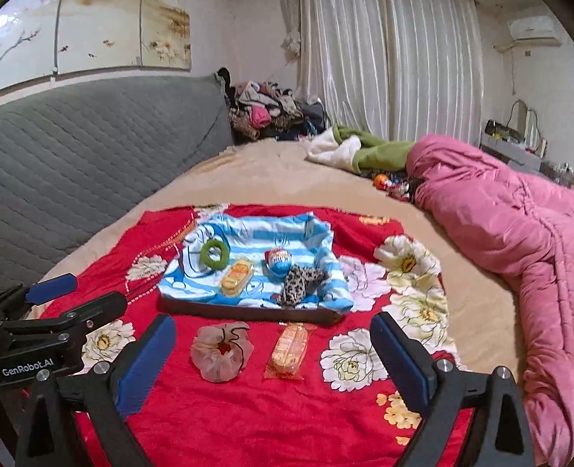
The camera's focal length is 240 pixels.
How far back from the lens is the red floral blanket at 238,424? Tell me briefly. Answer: I'd say 21.7cm.
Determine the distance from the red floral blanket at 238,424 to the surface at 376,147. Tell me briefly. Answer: About 104.2cm apart.
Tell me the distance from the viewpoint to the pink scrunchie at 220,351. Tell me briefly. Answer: Somewhere near 30.3cm.
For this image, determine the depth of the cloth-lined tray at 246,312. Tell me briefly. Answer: About 37.5cm from the camera.
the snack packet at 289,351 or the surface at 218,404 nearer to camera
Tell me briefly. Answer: The surface at 218,404, I think.
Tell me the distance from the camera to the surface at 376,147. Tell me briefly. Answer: Looks like 94.8cm.
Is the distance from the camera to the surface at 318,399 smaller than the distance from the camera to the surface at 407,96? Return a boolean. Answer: true
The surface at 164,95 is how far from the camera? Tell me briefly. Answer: Close to 103.8cm.
